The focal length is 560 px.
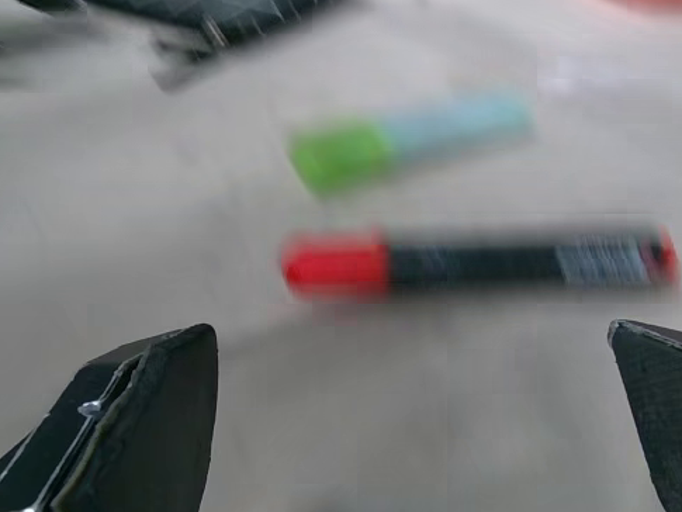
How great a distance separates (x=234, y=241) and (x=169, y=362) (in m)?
0.119

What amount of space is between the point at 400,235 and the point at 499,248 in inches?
1.49

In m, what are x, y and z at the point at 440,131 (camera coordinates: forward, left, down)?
(0.235, -0.042, -0.052)

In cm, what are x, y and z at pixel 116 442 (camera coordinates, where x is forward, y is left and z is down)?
(6.2, 2.5, 2.1)

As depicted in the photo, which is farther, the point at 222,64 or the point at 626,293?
the point at 222,64

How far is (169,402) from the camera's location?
75 millimetres

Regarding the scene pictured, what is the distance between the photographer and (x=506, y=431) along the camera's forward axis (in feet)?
0.439

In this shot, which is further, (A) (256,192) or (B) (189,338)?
(A) (256,192)

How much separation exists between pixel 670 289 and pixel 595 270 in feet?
0.086

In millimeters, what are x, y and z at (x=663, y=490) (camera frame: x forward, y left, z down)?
(82, -49, 36)

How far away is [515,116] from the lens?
24.7cm

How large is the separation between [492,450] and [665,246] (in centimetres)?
9.1

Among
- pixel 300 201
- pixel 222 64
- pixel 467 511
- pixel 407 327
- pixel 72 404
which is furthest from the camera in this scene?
pixel 222 64

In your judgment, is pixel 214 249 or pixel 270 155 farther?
pixel 270 155

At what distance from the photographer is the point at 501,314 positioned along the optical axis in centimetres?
16.6

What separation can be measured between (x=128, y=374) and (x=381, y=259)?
10.7 cm

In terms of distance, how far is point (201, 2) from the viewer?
34.7 cm

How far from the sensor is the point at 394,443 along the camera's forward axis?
0.435ft

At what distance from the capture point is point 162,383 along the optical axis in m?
0.073

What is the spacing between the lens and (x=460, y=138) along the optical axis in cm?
23.8

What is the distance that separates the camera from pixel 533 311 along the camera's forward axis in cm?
16.7

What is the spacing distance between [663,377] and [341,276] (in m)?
0.100

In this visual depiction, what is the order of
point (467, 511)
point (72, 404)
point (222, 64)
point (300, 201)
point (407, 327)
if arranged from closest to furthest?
point (72, 404) → point (467, 511) → point (407, 327) → point (300, 201) → point (222, 64)
